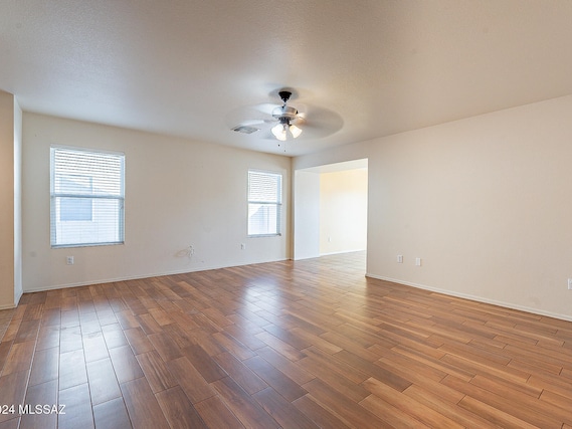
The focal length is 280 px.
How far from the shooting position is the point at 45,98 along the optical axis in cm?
360

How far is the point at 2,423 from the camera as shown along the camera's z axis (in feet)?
5.43

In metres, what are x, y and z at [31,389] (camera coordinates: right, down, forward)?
(-1.72, 1.19, 1.96)

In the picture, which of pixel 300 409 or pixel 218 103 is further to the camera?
pixel 218 103

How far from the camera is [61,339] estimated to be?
8.92ft

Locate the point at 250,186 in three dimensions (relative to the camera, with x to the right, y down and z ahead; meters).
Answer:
(-0.79, -0.65, 6.41)

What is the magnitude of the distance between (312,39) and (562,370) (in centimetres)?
326

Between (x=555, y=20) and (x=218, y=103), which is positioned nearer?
(x=555, y=20)

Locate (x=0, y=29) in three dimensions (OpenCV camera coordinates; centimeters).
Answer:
(-216, -141, 221)

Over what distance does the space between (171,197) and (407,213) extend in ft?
14.1

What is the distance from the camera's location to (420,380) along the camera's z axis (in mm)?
1955

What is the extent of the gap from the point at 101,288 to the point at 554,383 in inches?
213

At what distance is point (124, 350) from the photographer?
97.7 inches

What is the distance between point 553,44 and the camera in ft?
6.85

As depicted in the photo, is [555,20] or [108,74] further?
[108,74]

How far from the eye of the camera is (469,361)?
7.21 ft

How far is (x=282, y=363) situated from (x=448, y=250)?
3171 mm

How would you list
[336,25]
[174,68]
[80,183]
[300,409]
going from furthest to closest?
[80,183], [174,68], [336,25], [300,409]

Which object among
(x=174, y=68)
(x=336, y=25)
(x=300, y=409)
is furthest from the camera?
(x=174, y=68)

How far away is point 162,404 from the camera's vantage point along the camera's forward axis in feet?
5.82

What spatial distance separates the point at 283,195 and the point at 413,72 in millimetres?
4601

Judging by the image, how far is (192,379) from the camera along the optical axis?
6.67ft

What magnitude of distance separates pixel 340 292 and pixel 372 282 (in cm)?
91
